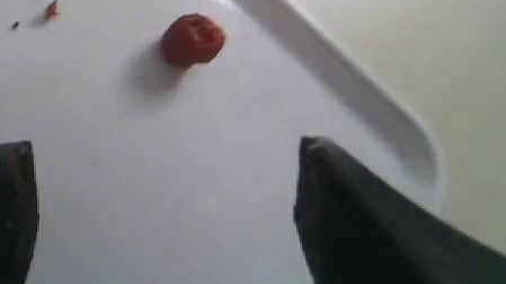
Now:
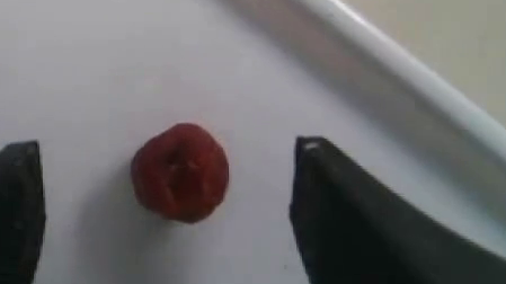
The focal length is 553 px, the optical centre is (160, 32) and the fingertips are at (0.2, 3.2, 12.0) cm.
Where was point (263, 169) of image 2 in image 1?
[237, 67]
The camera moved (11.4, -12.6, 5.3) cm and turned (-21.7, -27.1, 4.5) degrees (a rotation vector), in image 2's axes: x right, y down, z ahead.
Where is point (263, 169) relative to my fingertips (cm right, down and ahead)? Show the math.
In image 1: (237, 67)
Lens distortion: small
Without the rotation = (237, 67) rotated by (21.7, 27.1, -4.5) degrees = (560, -190)
Shift in y = -190 − 169 = -359 px
Pixels from centre = -190 − 32 = -222 px
Depth = (focal length × move down − pixels from centre × move ahead) ÷ shift = (553 × (-12.6) − (-222) × 5.3) ÷ (-359) = (-6967.8 − (-1176.6)) ÷ (-359) = -5791.2 ÷ (-359) = 16.1 cm
Right of the camera = (x − centre x) × depth ÷ focal length = (263 − 160) × 16.1 ÷ 553 = 3.0 cm
Down from the camera = (y − centre y) × depth ÷ focal length = (169 − 32) × 16.1 ÷ 553 = 4.0 cm
Offset = (right, down, depth) − fingertips = (3.0, 4.0, 16.1) − (0.2, 3.2, 12.0) = (2.8, 0.8, 4.1) cm
Would closing now pinch that exact spot? no
